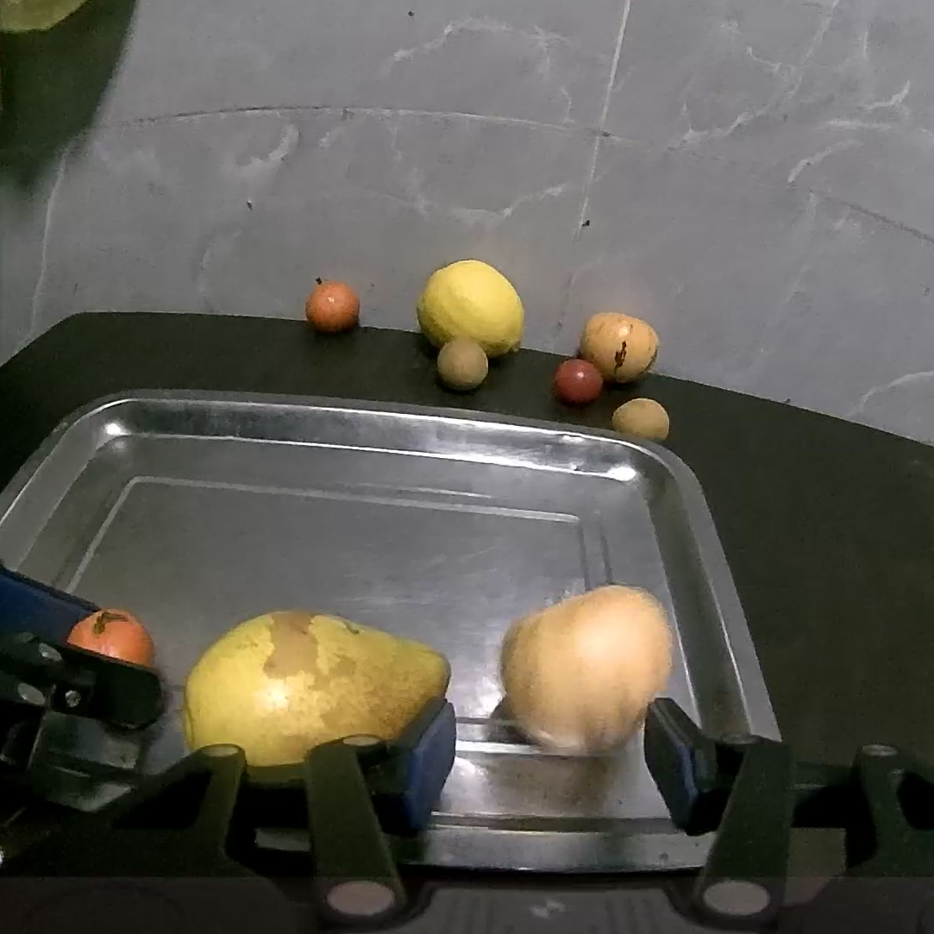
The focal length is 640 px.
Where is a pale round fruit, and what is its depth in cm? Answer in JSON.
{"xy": [641, 416], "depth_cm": 31.9}
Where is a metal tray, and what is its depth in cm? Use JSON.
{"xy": [200, 514], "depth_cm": 23.6}
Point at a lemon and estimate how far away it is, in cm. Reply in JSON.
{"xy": [468, 299], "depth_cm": 32.9}
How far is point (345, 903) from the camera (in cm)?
5.4
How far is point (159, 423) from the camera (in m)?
0.27
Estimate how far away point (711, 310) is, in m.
0.37
